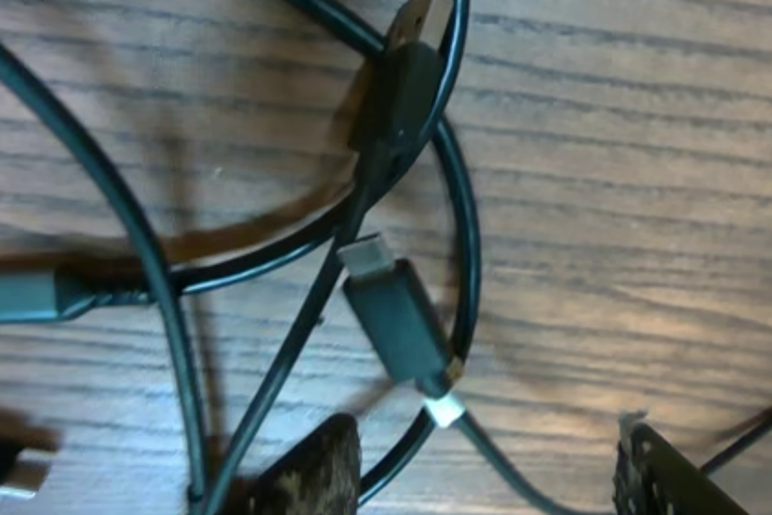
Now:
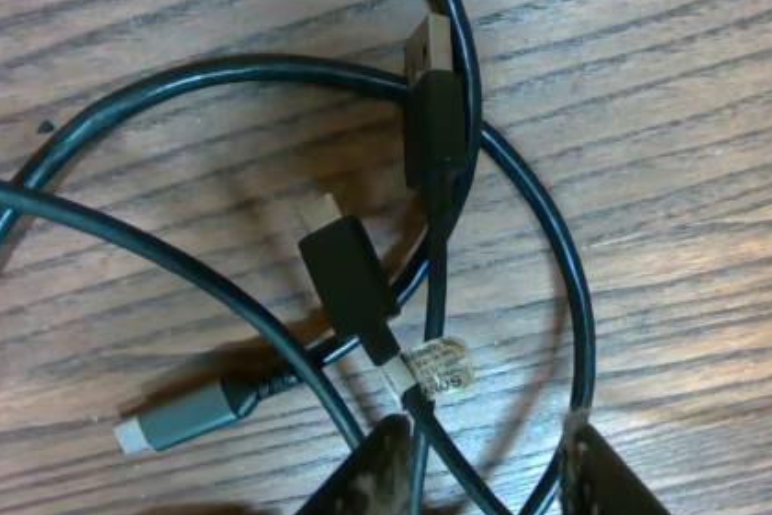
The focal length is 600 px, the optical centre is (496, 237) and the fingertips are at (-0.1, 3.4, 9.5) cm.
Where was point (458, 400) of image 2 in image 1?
[308, 372]
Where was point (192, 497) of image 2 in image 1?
out of view
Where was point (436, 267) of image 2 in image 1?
[345, 236]
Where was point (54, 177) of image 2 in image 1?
out of view
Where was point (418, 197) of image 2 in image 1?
[356, 160]
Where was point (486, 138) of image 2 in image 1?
[439, 130]
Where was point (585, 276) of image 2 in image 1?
[479, 294]
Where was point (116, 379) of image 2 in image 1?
out of view
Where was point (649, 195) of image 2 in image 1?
[562, 241]
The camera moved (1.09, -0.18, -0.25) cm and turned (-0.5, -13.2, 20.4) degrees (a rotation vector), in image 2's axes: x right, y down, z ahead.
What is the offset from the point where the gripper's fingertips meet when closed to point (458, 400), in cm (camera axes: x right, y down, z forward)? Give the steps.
In image 1: (308, 372)
Lens distortion: small
Without the rotation = (308, 372) rotated by (0.5, 13.2, -20.4) degrees = (504, 393)
Shift in x = 504 − 458 = 46 px
Pixels from centre = 504 − 496 = 8 px
Depth = (focal length × move right − pixels from centre × move ahead) ÷ shift = (600 × 1.09 − 8 × (-0.25)) ÷ 46 = (654 − (-2)) ÷ 46 = 656 ÷ 46 = 14.3 cm
Right of the camera = (x − centre x) × depth ÷ focal length = (458 − 496) × 14.3 ÷ 600 = -0.9 cm
Down from the camera = (y − centre y) × depth ÷ focal length = (400 − 237) × 14.3 ÷ 600 = 3.9 cm
From the fingertips = (right, down, depth) − fingertips = (-0.9, 3.9, 14.3) − (-0.1, 3.4, 9.5) = (-0.8, 0.5, 4.8) cm
If I closed now, would that point be between the fingertips? no
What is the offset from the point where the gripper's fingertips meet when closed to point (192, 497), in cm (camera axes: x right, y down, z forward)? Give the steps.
In image 1: out of view, so can't triangulate
Estimated depth ≈ 14.1 cm
Right of the camera = (x − centre x) × depth ÷ focal length = (192 − 496) × 14.1 ÷ 600 = -7.1 cm
Down from the camera = (y − centre y) × depth ÷ focal length = (497 − 237) × 14.1 ÷ 600 = 6.1 cm
From the fingertips = (right, down, depth) − fingertips = (-7.1, 6.1, 14.1) − (-0.1, 3.4, 9.5) = (-7.0, 2.7, 4.6) cm
If I closed now, would that point be between the fingertips? no
